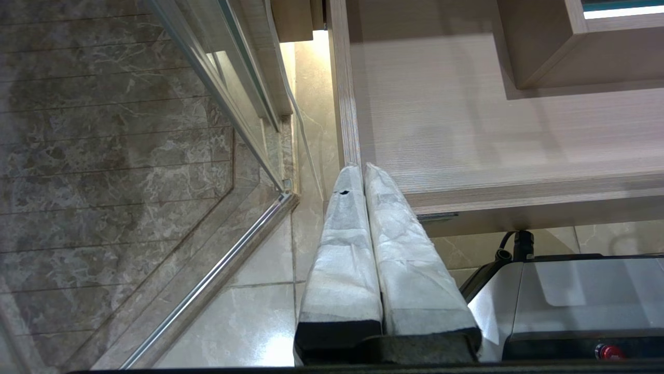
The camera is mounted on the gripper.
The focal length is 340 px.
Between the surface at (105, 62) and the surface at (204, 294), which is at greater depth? the surface at (105, 62)
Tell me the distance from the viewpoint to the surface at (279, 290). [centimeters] 39.2 cm
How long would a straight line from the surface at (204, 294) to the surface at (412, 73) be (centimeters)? 31.3 cm
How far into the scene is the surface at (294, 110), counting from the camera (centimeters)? 43.8 cm
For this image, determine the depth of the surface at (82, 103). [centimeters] 43.3 cm
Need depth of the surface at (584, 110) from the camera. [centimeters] 27.5 cm
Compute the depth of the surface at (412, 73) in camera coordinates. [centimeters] 29.1 cm
